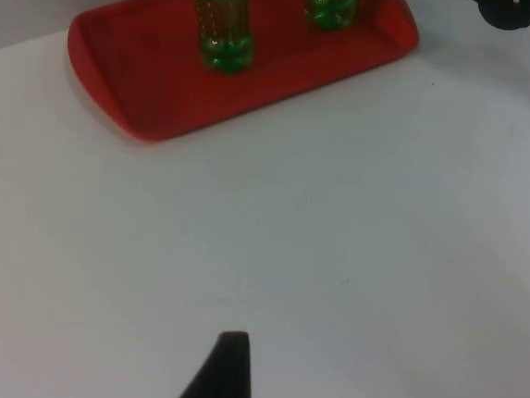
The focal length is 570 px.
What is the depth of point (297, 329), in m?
0.436
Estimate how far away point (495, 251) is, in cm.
47.7
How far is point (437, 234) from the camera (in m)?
0.489
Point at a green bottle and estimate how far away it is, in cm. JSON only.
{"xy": [221, 0], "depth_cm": 56.3}
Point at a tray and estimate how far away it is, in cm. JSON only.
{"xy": [133, 50], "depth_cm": 66.6}
